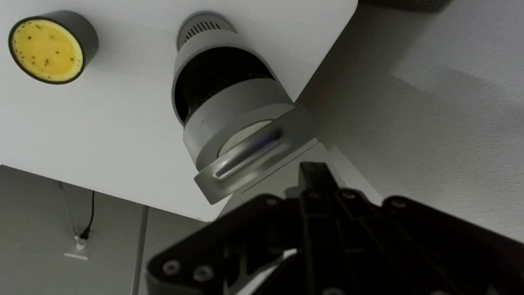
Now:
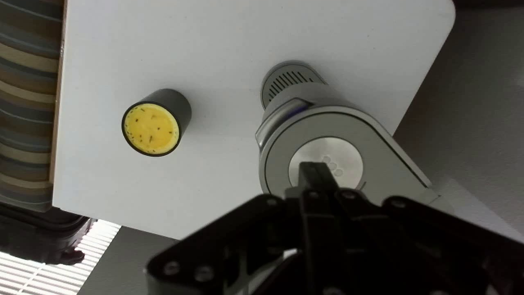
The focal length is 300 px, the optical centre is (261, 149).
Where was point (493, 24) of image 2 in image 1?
[385, 21]
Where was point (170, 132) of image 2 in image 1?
[72, 59]
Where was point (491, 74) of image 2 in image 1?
[377, 63]
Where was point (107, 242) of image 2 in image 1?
out of view
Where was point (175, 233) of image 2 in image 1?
[67, 174]
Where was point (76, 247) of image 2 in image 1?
out of view
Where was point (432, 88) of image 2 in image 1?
[333, 67]
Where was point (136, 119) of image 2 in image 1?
[29, 37]
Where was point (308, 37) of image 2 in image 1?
out of view
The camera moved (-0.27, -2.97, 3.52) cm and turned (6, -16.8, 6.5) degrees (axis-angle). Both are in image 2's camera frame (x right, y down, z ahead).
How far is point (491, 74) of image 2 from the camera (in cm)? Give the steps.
Match in image 1: (377, 63)
Lens distortion: small
Without the rotation = (377, 63) rotated by (-6, 16.8, -6.5) degrees = (478, 65)
Shift in x = 478 − 491 = -13 px
Pixels from centre = 478 − 261 = 217 px
Depth = (focal length × move right − pixels from centre × move ahead) / shift = (300 × (-0.27) − 217 × 3.52) / (-13) = (-81 − 763.84) / (-13) = -844.84 / (-13) = 65.0 cm
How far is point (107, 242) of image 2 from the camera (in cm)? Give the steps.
Match in image 1: out of view, so can't triangulate
Depth ≈ 112.9 cm
